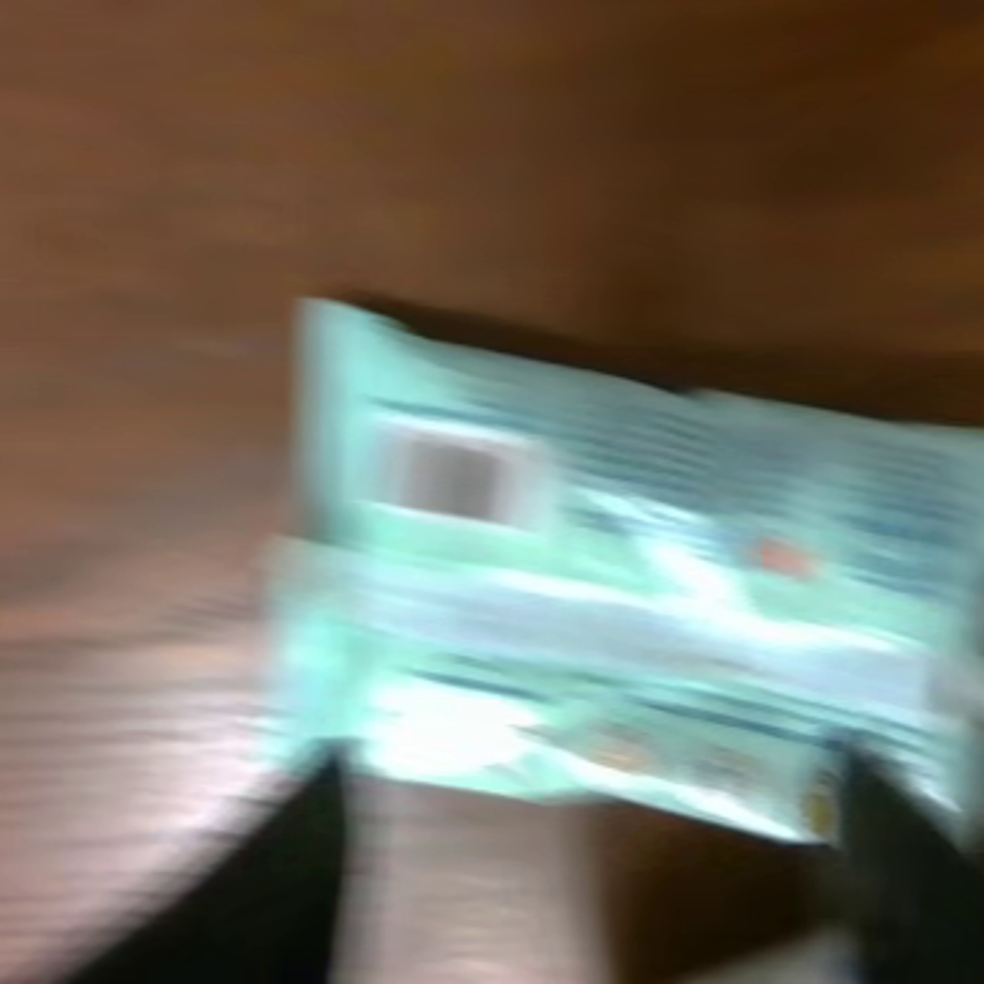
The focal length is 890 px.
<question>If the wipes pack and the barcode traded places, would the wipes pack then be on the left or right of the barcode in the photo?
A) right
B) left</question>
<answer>B</answer>
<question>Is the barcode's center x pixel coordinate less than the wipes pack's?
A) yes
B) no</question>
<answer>A</answer>
